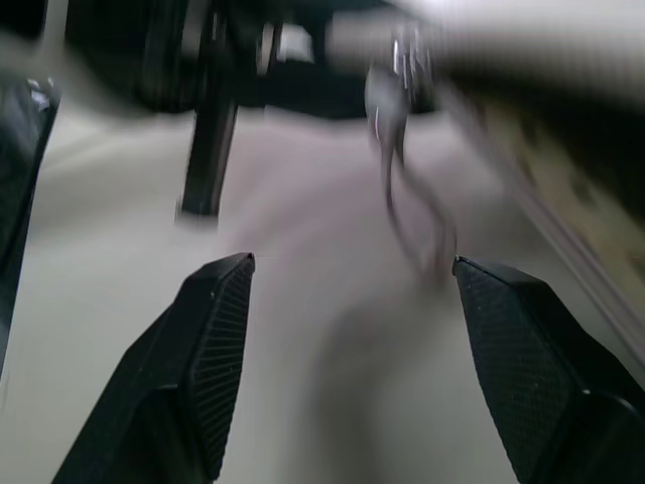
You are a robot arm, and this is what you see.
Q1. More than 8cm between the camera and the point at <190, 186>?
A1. Yep

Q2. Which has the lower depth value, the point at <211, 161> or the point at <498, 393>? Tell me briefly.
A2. Closer: the point at <498, 393>

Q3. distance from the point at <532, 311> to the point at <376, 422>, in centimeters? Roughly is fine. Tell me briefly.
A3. Somewhere around 6cm.

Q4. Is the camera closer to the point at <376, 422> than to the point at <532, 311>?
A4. Nope

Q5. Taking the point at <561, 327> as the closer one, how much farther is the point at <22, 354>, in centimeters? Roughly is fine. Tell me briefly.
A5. By about 8cm.

